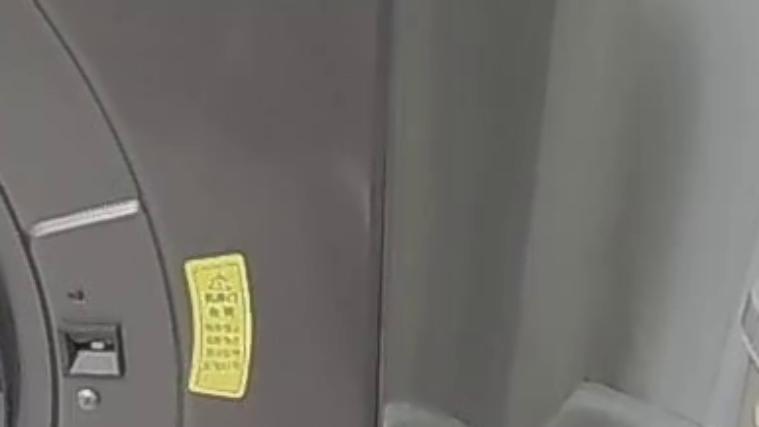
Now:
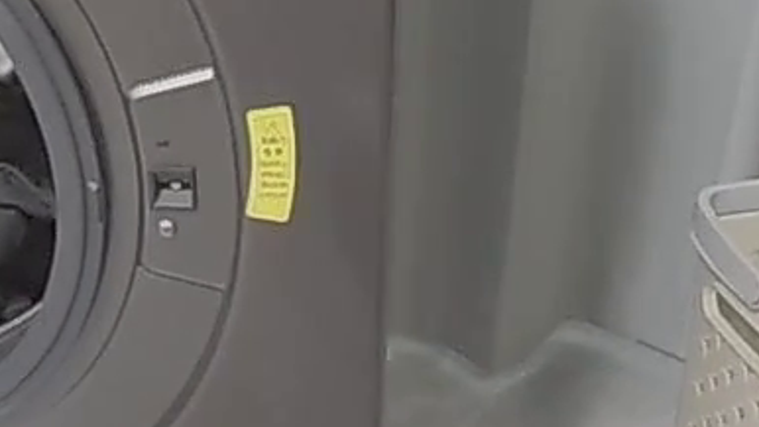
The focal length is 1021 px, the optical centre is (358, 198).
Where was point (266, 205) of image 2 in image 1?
[212, 377]
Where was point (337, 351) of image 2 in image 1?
out of view
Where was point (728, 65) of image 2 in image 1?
out of view
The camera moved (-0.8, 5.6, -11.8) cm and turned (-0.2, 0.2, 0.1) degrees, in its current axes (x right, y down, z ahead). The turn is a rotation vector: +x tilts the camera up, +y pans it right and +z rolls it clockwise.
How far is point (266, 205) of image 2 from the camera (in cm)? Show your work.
In image 1: (212, 377)
Lens distortion: small
Corrected for the turn = (212, 377) rotated by (0.2, -0.2, -0.1) degrees = (209, 374)
Disparity in y = 374 - 205 = 169 px
Pixels from centre = 374 - 198 = 176 px
Depth = (focal length × move down - pixels from centre × move ahead) / disparity = (1021 × 5.6 - 176 × (-11.8)) / 169 = (5717.6 - (-2076.8)) / 169 = 7794.4 / 169 = 46.1 cm
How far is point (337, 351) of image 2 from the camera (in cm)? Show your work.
In image 1: out of view, so can't triangulate
Depth by eye ≈ 49.5 cm
